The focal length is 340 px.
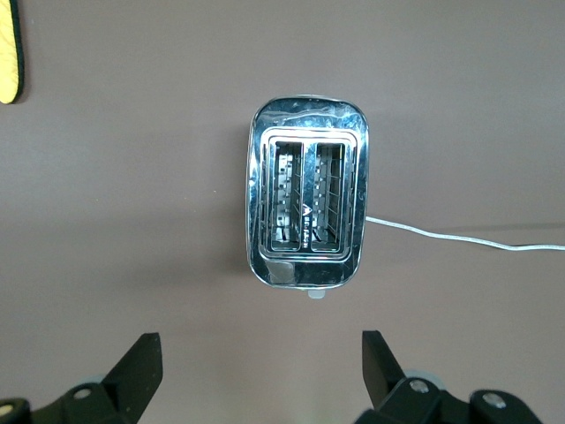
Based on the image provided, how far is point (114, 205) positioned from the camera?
2.001ft

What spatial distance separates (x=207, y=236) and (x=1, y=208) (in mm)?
370

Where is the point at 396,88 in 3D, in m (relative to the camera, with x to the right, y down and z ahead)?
(0.196, -0.218, 0.595)

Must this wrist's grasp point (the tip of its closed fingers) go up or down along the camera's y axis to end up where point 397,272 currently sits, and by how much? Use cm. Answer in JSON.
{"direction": "down", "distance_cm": 5.2}

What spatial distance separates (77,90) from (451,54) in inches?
25.62

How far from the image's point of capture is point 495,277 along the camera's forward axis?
2.130 feet

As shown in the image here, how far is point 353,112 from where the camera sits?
425 millimetres

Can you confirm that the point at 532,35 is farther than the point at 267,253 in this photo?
Yes

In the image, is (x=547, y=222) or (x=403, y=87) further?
(x=547, y=222)

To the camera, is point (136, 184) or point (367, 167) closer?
point (367, 167)

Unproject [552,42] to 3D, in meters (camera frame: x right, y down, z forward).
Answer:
(0.466, -0.297, 0.591)

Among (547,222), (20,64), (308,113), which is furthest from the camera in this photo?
(547,222)

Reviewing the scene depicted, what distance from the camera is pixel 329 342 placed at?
659 mm

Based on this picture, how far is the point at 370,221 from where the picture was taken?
62.7 cm

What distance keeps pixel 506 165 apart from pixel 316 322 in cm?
45.6

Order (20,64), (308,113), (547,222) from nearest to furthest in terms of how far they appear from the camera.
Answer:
(308,113) → (20,64) → (547,222)

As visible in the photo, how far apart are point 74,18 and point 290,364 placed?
72.4 cm

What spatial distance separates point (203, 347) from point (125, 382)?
57.8 cm

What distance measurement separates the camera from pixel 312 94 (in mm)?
593

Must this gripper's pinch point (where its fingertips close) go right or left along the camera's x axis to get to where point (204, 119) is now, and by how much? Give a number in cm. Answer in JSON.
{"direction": "left", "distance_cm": 12.9}

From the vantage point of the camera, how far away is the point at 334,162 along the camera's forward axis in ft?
1.559

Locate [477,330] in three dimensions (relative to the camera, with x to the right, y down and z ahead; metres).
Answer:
(0.377, 0.230, 0.663)

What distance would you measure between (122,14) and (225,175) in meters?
0.317

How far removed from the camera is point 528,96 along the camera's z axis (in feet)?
1.979

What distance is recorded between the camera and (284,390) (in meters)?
0.670

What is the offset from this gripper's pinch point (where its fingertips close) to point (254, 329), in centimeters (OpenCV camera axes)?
(-4.6, 16.1, 48.6)

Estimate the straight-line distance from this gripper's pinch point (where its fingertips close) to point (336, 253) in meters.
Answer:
0.296
